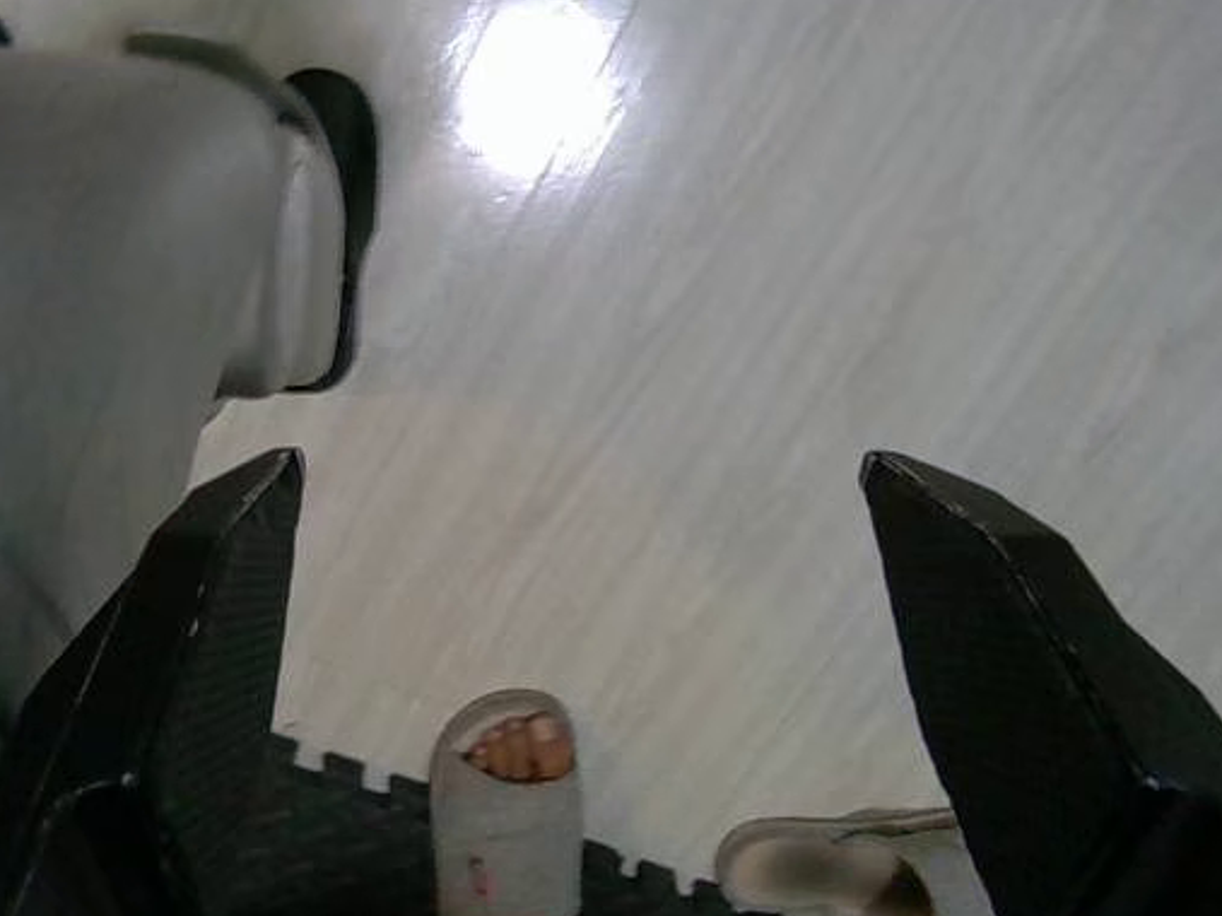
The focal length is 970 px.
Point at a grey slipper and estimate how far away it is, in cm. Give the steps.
Pixel: (507, 813)
Opposite edges: (431, 817), (578, 806)
Span in pixels = sqrt((578 - 431)^2 + (817 - 806)^2) = 147 px
True span: about 10.3 cm
Depth = focal length * true span / span in pixels = 970 * 10.3 / 147 = 68.0 cm
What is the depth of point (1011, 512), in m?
0.088
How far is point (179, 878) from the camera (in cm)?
7.0
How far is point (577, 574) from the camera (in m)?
0.622
